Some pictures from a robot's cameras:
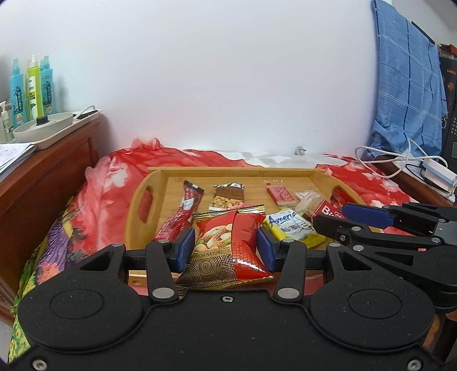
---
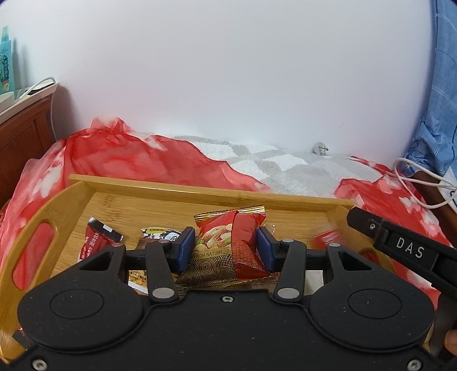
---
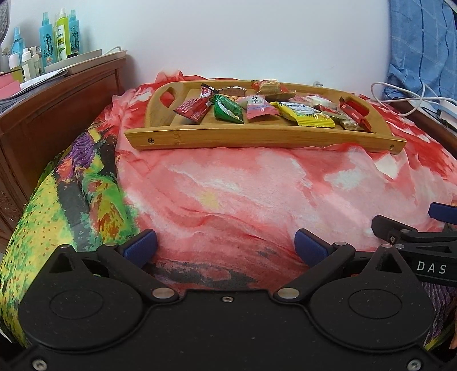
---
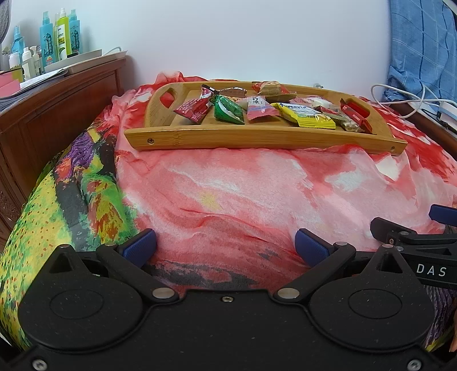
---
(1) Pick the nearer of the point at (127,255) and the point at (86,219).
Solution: point at (127,255)
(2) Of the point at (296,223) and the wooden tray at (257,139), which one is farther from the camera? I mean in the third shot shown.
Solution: wooden tray at (257,139)
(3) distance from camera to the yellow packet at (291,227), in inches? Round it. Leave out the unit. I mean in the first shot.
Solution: 11
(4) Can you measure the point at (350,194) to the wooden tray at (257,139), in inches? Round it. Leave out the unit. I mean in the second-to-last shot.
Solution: 5
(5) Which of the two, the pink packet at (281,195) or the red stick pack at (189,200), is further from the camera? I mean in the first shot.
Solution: pink packet
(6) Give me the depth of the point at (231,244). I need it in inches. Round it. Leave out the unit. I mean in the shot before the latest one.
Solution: 6
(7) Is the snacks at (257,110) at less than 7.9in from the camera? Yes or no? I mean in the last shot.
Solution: no
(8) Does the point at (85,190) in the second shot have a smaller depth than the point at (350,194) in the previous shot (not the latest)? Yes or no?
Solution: no
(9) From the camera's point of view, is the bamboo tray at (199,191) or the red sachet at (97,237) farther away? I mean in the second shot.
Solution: bamboo tray
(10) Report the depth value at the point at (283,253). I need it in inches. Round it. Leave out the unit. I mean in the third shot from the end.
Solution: 4
